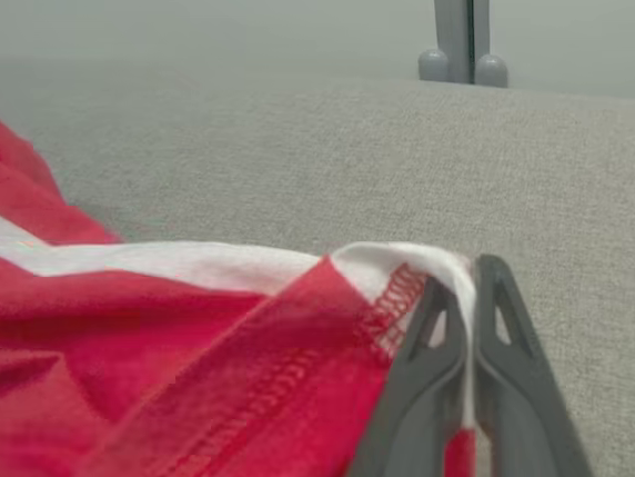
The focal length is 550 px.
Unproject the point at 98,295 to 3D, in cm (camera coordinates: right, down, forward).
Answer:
(-6.1, 1.6, 17.9)

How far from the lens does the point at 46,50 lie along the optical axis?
0.944m

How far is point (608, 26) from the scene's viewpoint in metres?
0.538

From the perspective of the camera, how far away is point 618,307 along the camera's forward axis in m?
0.183

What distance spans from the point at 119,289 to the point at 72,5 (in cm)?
81.1

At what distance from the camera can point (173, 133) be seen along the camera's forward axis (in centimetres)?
33.3

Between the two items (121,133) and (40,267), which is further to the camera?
(121,133)

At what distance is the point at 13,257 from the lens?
0.646 feet

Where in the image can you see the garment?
[83,401]

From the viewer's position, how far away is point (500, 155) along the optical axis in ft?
0.882

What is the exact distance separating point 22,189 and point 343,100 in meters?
0.188

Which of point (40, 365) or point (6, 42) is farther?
point (6, 42)

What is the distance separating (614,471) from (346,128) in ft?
0.734

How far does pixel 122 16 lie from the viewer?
0.834m

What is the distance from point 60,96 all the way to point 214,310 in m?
0.294

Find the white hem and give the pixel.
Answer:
(401, 254)

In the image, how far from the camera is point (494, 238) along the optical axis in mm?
220

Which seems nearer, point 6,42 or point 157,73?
point 157,73

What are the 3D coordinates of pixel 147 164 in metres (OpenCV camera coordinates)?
(-0.084, -0.039, 0.309)
